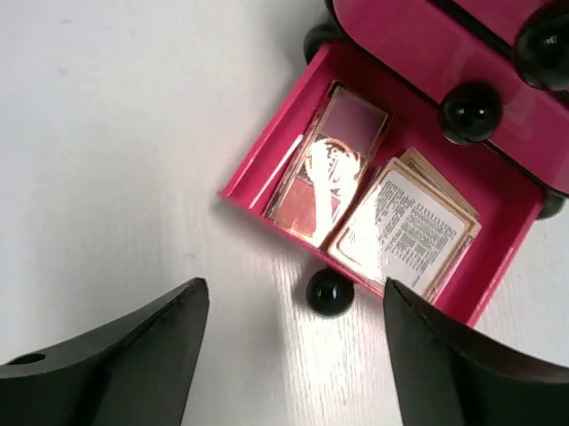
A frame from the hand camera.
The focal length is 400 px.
(1) how far is the black round knob @ <562, 41> in front of gripper along the direction its pointing
Tell me briefly.
Solution: 55 millimeters forward.
(2) Looking at the gripper, is the black round knob @ <562, 41> off to its left or its right? Tell me briefly.
Solution: Right, I think.
